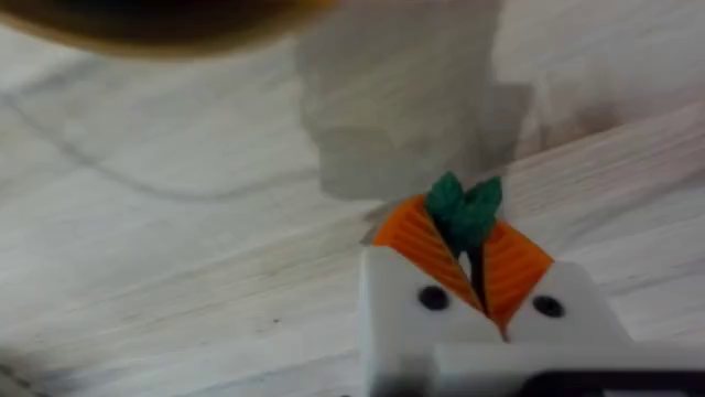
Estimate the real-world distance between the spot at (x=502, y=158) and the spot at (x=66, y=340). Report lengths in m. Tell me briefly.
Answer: Approximately 0.355 m.
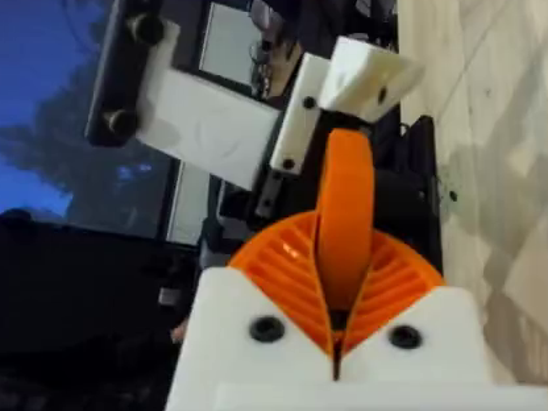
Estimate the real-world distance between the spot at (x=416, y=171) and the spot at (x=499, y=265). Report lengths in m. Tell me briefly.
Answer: Approximately 0.160 m.
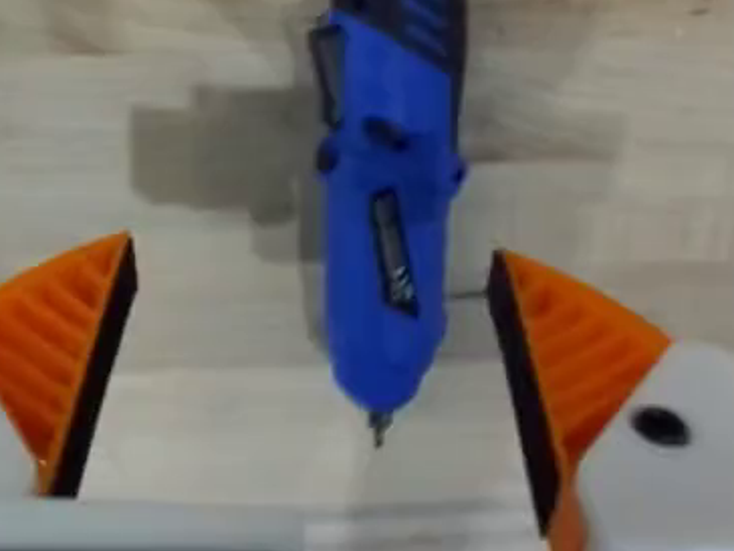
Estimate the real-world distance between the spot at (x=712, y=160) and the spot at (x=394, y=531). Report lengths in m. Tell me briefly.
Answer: Approximately 0.225 m.
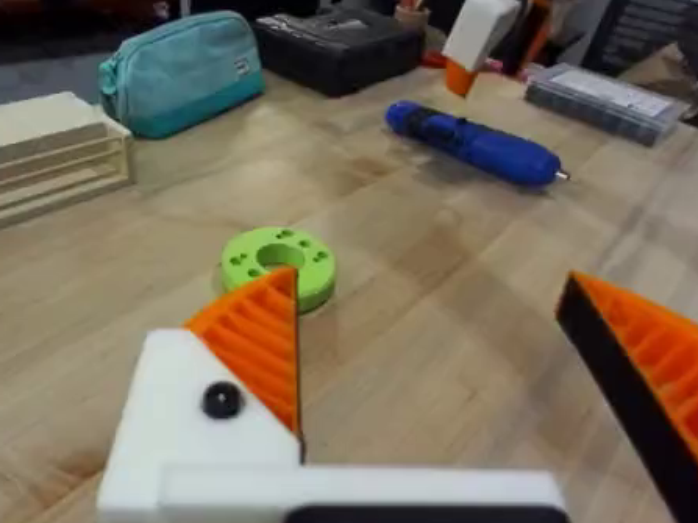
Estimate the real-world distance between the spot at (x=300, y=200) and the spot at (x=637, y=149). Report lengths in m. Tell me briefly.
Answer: Approximately 0.495 m.
